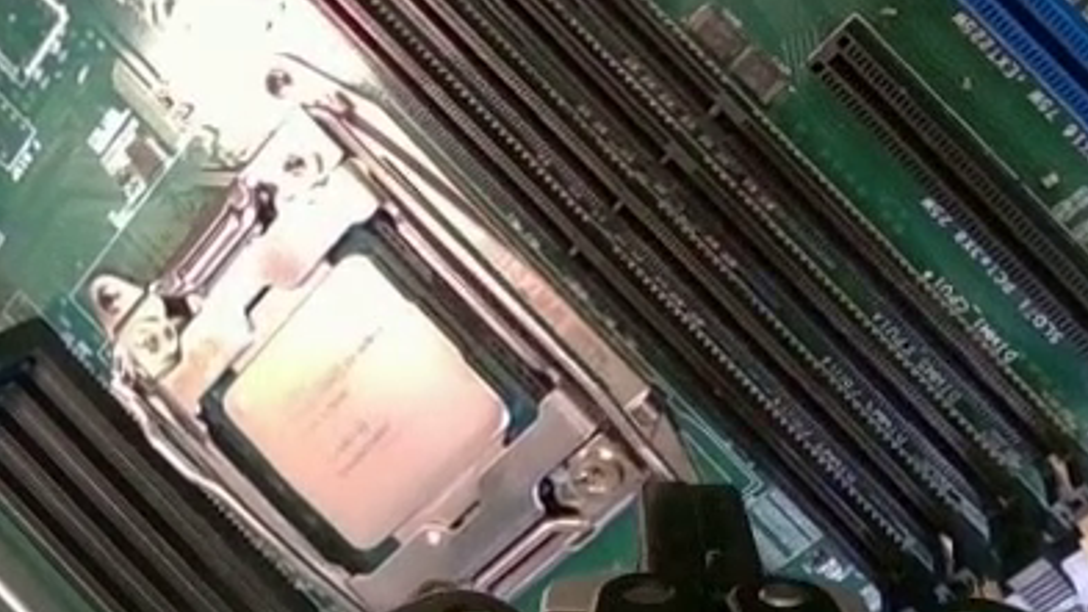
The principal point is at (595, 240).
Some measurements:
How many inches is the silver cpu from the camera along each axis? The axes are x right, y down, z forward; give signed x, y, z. (-1.5, 1.1, 7.1)
